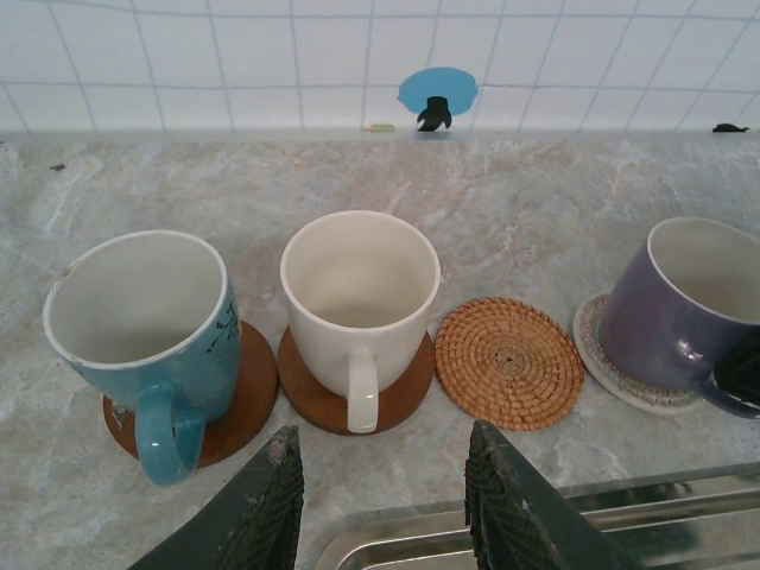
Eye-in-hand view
When shrinking the frame from the left edge only, which survives the crop longest, the purple cup located at (689, 311) or the blue cup located at (149, 327)?
The purple cup
If the purple cup located at (689, 311) were moved slightly leftward in the frame, would it get farther from the cream cup located at (360, 297) in the image?
No
If you read the photo like a line of Hebrew text, does the empty woven coaster located at (508, 361) come after or before the middle?
Before
Would a leftward sideways sweep of the gripper, in the camera's view, be the direction that could clip the blue cup located at (149, 327)?
Yes
